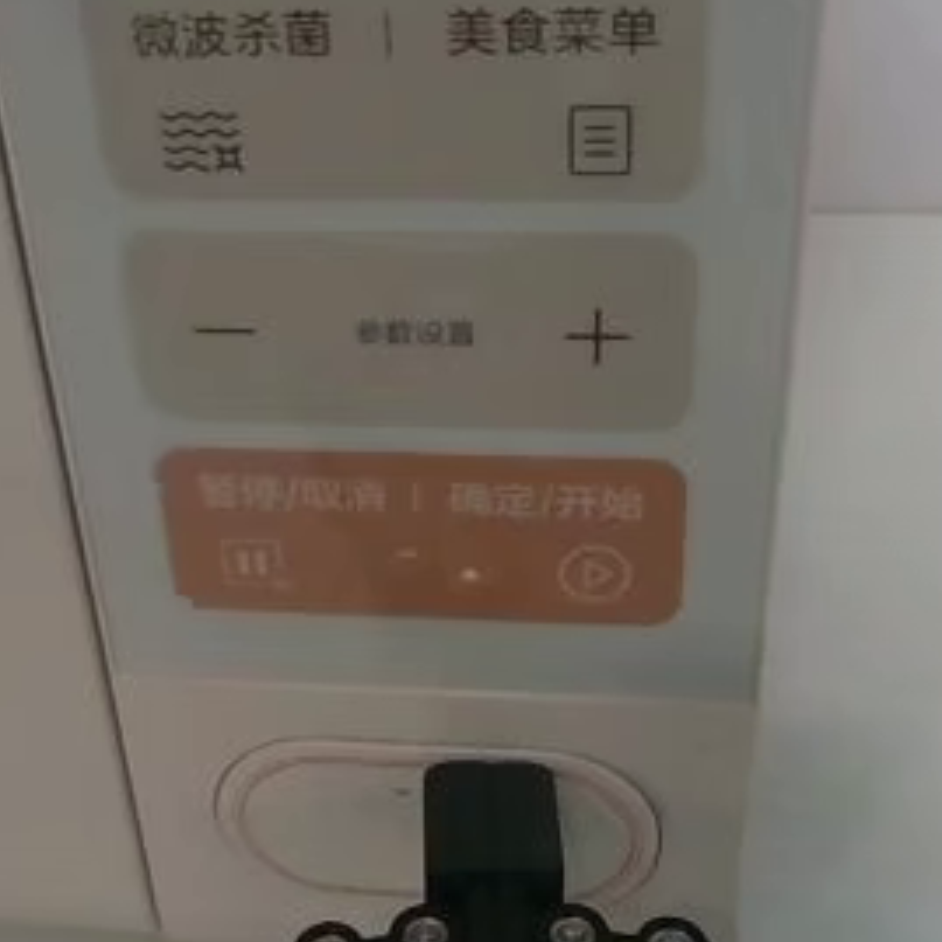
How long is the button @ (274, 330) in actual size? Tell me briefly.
Measured along its longest side, the button @ (274, 330) is about 5.7 cm.

